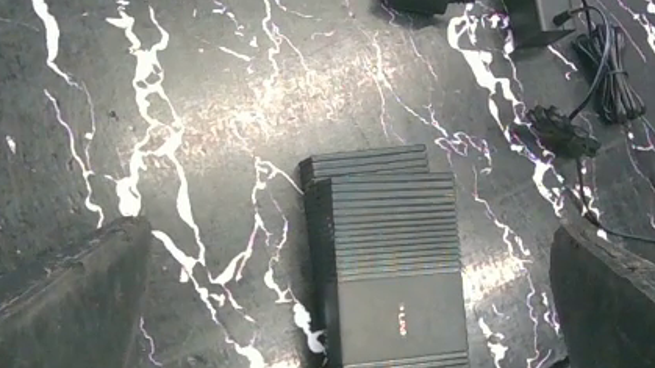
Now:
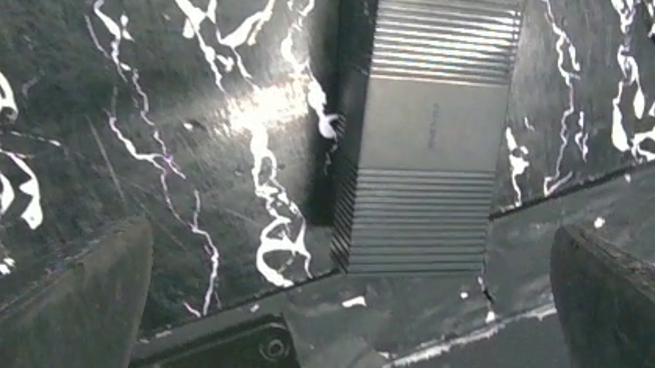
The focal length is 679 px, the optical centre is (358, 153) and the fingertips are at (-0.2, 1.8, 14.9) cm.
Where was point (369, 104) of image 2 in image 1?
[341, 305]
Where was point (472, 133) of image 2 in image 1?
[438, 316]
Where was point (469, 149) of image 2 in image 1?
[439, 331]
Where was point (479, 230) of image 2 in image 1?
out of view
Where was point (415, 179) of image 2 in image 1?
[396, 367]
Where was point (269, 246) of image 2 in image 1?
out of view
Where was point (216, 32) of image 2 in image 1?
[207, 274]
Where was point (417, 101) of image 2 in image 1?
[382, 295]
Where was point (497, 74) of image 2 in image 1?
[446, 260]
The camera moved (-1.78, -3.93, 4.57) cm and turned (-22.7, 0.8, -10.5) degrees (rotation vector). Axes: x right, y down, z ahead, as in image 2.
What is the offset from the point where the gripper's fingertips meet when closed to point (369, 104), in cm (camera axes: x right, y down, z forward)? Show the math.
Match in image 1: (341, 305)
Lens distortion: small
With the camera's turn undone = (341, 305) rotated by (22.7, -0.8, 10.5) degrees = (329, 27)
Parallax in y = 27 − 104 = -77 px
Pixels from centre = 27 − 153 = -126 px
Depth = (focal length × move down − pixels from centre × move ahead) ÷ parallax = (679 × (-3.93) − (-126) × 4.57) ÷ (-77) = (-2668.47 − (-575.82)) ÷ (-77) = -2092.65 ÷ (-77) = 27.2 cm
Right of the camera = (x − centre x) × depth ÷ focal length = (369 − 358) × 27.2 ÷ 679 = 0.4 cm
Down from the camera = (y − centre y) × depth ÷ focal length = (104 − 153) × 27.2 ÷ 679 = -2.0 cm
From the fingertips = (right, down, depth) − fingertips = (0.4, -2.0, 27.2) − (-0.2, 1.8, 14.9) = (0.6, -3.8, 12.3) cm
Between the fingers? no
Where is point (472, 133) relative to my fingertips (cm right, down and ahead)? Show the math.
Match in image 1: (438, 316)
Lens distortion: small
With the camera's turn undone = (438, 316) rotated by (22.7, -0.8, 10.5) degrees = (421, 55)
Parallax in y = 55 − 133 = -78 px
Pixels from centre = 55 − 153 = -98 px
Depth = (focal length × move down − pixels from centre × move ahead) ÷ parallax = (679 × (-3.93) − (-98) × 4.57) ÷ (-78) = (-2668.47 − (-447.86)) ÷ (-78) = -2220.61 ÷ (-78) = 28.5 cm
Right of the camera = (x − centre x) × depth ÷ focal length = (472 − 358) × 28.5 ÷ 679 = 4.8 cm
Down from the camera = (y − centre y) × depth ÷ focal length = (133 − 153) × 28.5 ÷ 679 = -0.8 cm
From the fingertips = (right, down, depth) − fingertips = (4.8, -0.8, 28.5) − (-0.2, 1.8, 14.9) = (5.0, -2.6, 13.6) cm
Between the fingers? no
